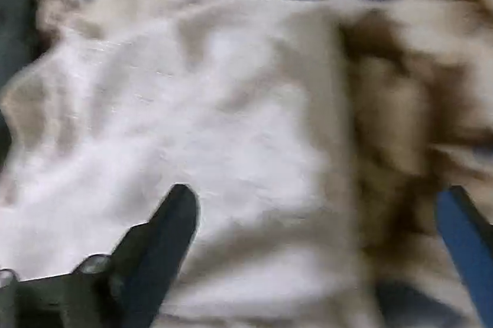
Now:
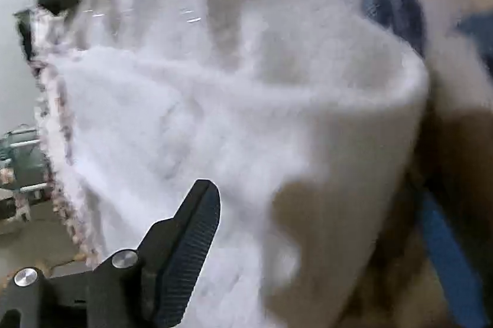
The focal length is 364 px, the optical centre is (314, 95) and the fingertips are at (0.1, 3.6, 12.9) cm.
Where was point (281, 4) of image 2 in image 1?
[238, 12]
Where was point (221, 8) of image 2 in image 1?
[191, 43]
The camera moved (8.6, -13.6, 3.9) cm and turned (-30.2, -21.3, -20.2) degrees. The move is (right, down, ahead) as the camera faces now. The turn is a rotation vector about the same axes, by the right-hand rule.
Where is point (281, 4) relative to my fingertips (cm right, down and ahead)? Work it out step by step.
Match in image 1: (238, 12)
Lens distortion: small
Without the rotation = (238, 12) rotated by (30.2, 21.3, 20.2) degrees = (462, -249)
Shift in y = -249 - 4 = -253 px
Pixels from centre = -249 - 95 = -344 px
Depth = (focal length · move down - pixels from centre · move ahead) / shift = (364 · (-13.6) - (-344) · 3.9) / (-253) = (-4950.4 - (-1341.6)) / (-253) = -3608.8 / (-253) = 14.3 cm
Right of the camera = (x - centre x) · depth / focal length = (281 - 314) · 14.3 / 364 = -1.3 cm
Down from the camera = (y - centre y) · depth / focal length = (4 - 95) · 14.3 / 364 = -3.6 cm
From the fingertips = (right, down, depth) - fingertips = (-1.3, -3.6, 14.3) - (0.1, 3.6, 12.9) = (-1.4, -7.2, 1.4) cm
If I closed now, would that point be between the fingertips? no
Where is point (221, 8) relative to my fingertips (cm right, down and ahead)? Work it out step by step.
Match in image 1: (191, 43)
Lens distortion: small
Without the rotation = (191, 43) rotated by (30.2, 21.3, 20.2) degrees = (388, -209)
Shift in y = -209 - 8 = -217 px
Pixels from centre = -209 - 95 = -304 px
Depth = (focal length · move down - pixels from centre · move ahead) / shift = (364 · (-13.6) - (-304) · 3.9) / (-217) = (-4950.4 - (-1185.6)) / (-217) = -3764.8 / (-217) = 17.3 cm
Right of the camera ≈ -4.6 cm
Down from the camera ≈ -4.3 cm
From the fingertips = (right, down, depth) - fingertips = (-4.6, -4.3, 17.3) - (0.1, 3.6, 12.9) = (-4.7, -7.9, 4.4) cm
If I closed now, would that point be between the fingertips? no
